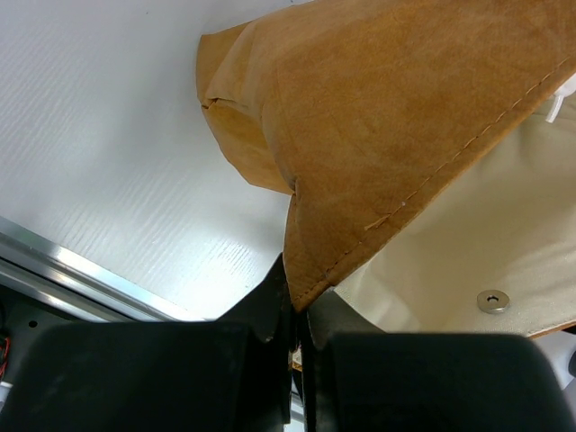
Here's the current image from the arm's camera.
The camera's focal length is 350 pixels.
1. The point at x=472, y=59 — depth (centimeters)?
9.6
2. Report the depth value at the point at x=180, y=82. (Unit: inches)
12.0
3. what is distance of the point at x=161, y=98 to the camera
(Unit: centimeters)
30.3
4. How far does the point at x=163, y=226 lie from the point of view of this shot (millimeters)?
328
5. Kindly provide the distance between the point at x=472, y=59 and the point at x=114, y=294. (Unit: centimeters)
34.0
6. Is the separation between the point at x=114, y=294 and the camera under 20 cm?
No
